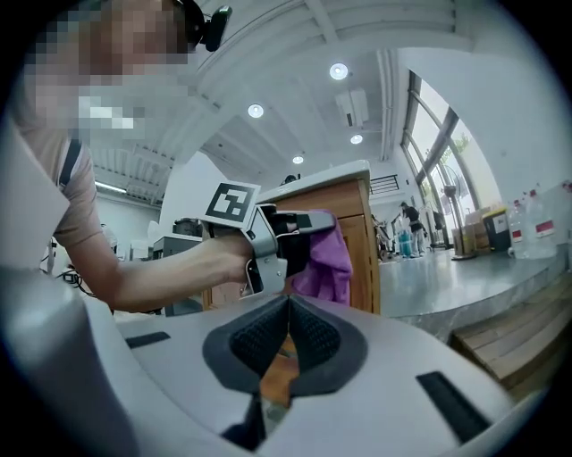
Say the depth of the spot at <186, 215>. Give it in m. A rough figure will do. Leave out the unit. 2.8
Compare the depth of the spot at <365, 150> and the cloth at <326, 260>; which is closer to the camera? cloth at <326, 260>
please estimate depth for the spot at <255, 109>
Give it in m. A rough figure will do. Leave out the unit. 3.5
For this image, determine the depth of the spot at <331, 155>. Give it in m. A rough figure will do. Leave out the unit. 6.5
